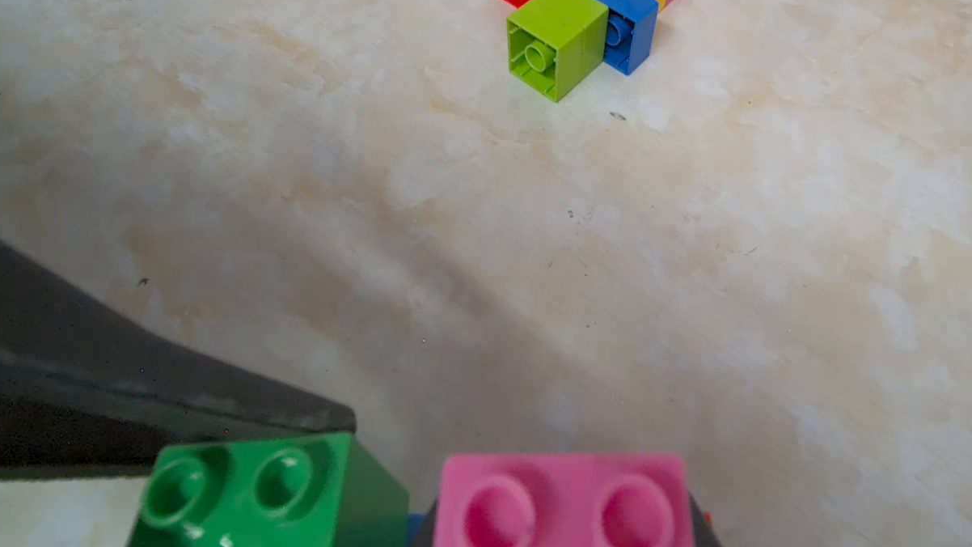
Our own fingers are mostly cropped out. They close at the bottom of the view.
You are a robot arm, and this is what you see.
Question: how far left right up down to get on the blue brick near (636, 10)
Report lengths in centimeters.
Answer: right by 3.2 cm / up by 5.2 cm

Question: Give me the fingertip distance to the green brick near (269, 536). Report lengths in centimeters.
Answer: around 4.7 cm

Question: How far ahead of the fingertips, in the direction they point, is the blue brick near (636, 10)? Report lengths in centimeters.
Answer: around 21.0 cm

